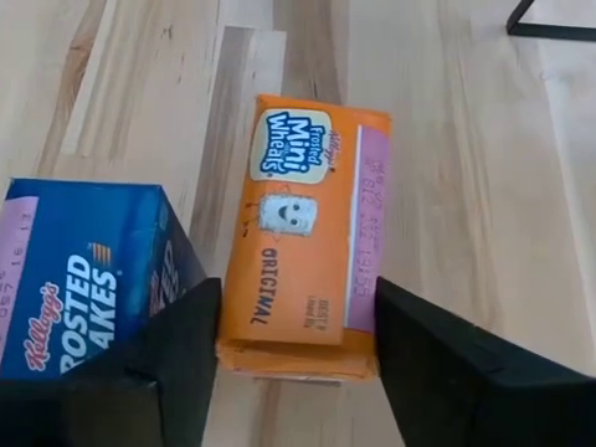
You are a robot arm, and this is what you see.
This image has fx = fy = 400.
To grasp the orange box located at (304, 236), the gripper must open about 36mm.
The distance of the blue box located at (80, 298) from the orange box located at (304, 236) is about 54mm.
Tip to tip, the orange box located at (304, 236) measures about 71mm.
